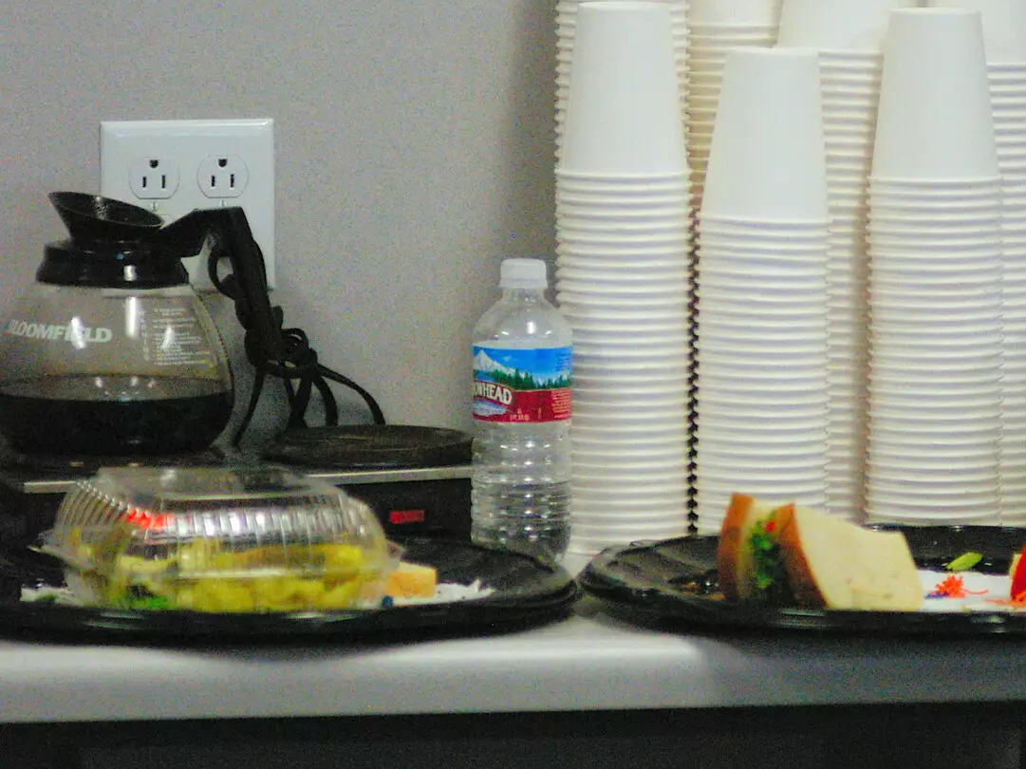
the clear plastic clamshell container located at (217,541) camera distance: 159 cm
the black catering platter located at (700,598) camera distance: 162 cm
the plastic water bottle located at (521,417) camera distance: 177 cm
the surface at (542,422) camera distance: 178 cm
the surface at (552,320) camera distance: 183 cm
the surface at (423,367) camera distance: 204 cm
